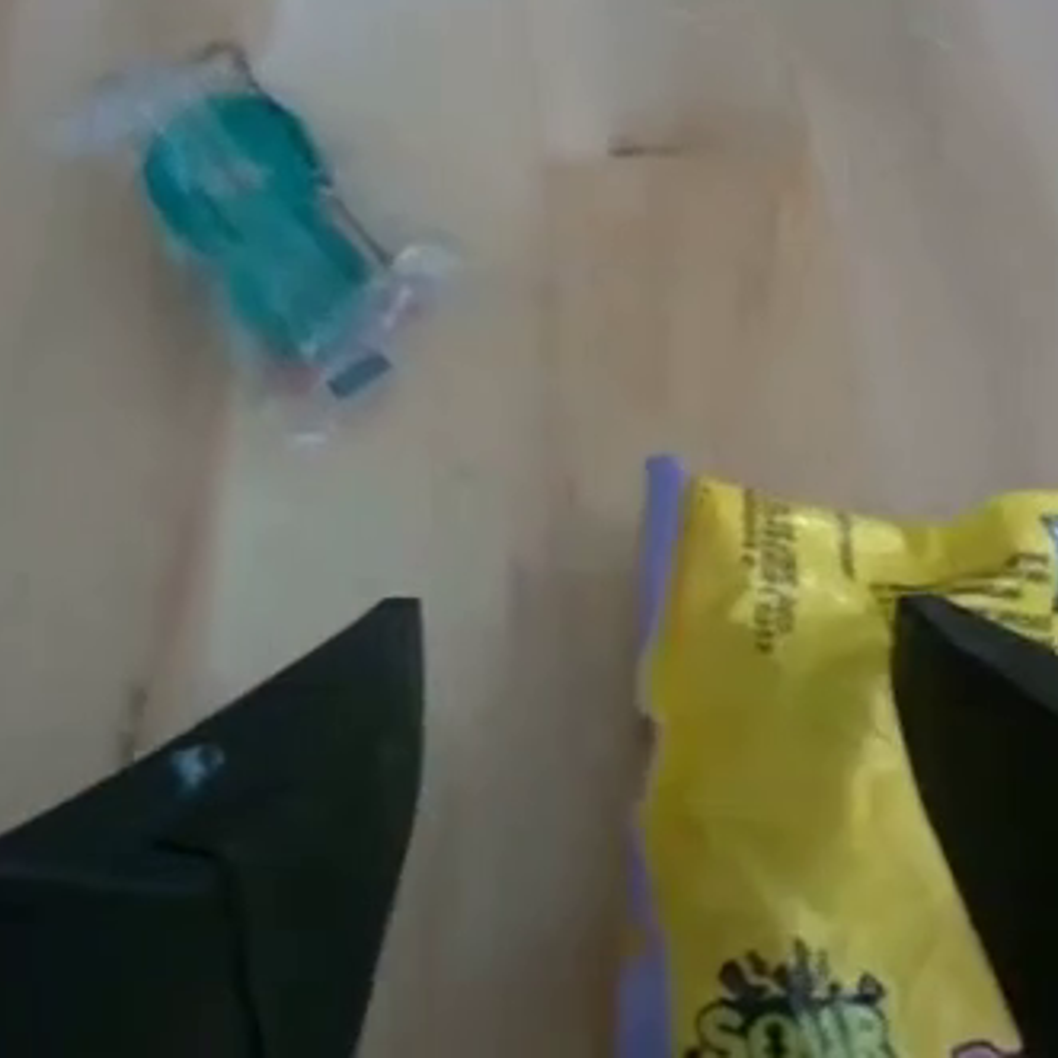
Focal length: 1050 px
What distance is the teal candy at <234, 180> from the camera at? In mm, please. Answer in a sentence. Along the camera's viewing axis, the teal candy at <234, 180> is 147 mm out.
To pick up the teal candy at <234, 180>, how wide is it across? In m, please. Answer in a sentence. In reality, the teal candy at <234, 180> is 0.021 m wide.
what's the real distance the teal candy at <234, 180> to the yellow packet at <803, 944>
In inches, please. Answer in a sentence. From the teal candy at <234, 180> to the yellow packet at <803, 944> it is 4.8 in.
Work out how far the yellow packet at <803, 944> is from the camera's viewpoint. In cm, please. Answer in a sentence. Relative to the camera, the yellow packet at <803, 944> sits at a depth of 10.2 cm.
